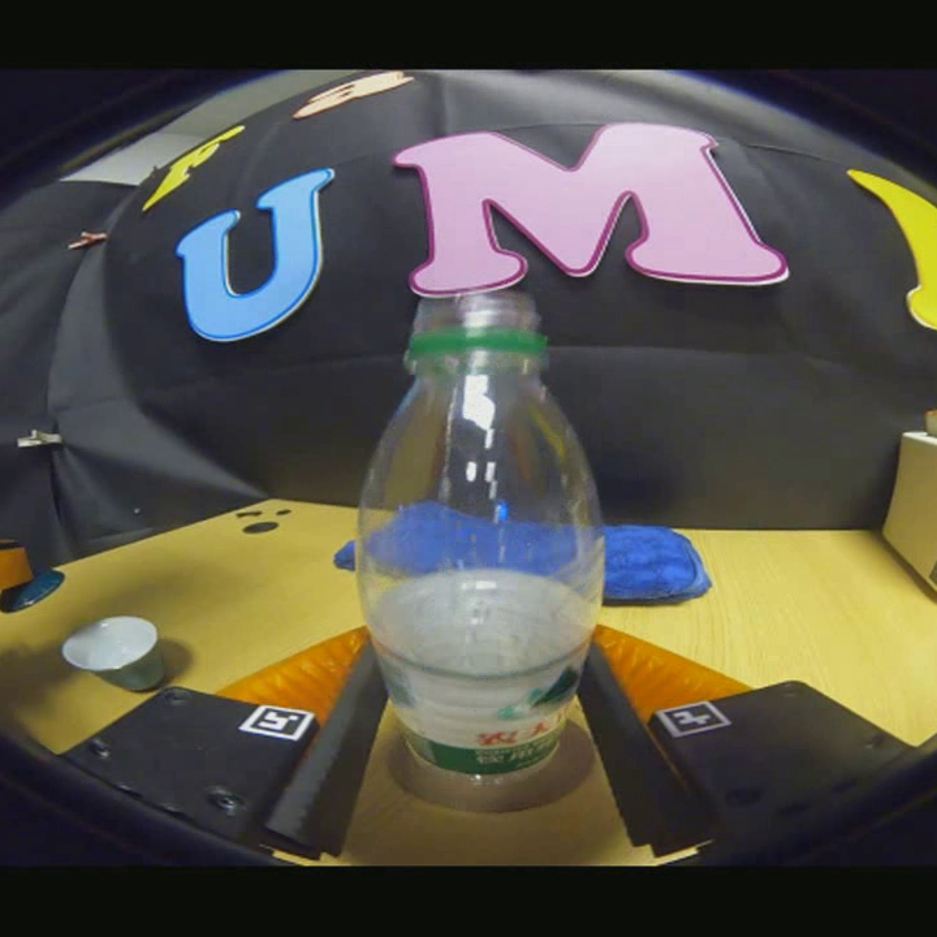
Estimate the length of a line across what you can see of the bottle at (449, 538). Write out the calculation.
True span ≈ 5.9 cm
Endpoints: (357, 538), (603, 538)
Span in pixels = 603 - 357 = 246 px
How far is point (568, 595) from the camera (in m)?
0.091
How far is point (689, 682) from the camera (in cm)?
9.0
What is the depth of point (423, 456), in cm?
9.0
